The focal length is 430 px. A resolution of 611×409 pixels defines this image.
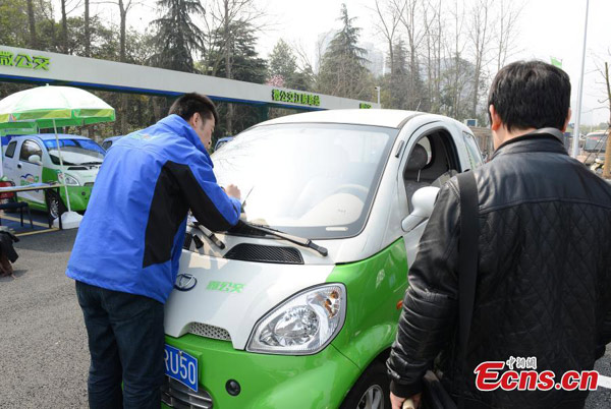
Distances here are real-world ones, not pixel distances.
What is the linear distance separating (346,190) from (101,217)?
1.29m

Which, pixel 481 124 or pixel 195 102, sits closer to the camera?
pixel 195 102

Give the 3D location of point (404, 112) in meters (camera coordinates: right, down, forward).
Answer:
(0.71, -0.66, 3.08)

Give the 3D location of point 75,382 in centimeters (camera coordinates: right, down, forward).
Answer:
(-169, 131, 316)

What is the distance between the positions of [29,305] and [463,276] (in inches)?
195

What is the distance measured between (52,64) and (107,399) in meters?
12.2

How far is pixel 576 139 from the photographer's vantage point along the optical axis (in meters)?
19.1

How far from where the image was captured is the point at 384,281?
215 centimetres

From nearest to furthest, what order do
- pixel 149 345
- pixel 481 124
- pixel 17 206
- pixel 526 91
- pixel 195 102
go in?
pixel 526 91, pixel 149 345, pixel 195 102, pixel 17 206, pixel 481 124

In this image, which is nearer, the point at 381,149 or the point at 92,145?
the point at 381,149

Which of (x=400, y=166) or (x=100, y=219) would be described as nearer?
(x=100, y=219)

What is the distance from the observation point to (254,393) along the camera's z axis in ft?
5.94

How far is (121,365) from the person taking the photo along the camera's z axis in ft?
7.06

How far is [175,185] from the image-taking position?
200 centimetres

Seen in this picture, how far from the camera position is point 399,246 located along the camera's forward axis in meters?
2.32

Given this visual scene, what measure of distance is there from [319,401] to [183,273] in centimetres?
95

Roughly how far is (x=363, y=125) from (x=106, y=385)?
209 centimetres

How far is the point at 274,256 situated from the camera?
2.12 metres

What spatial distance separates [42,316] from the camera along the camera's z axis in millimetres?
4379

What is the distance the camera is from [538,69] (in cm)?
137

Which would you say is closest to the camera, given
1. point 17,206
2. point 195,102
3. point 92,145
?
point 195,102

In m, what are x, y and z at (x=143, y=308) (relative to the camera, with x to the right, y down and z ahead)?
(-0.73, 0.47, 1.93)

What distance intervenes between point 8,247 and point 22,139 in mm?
5727
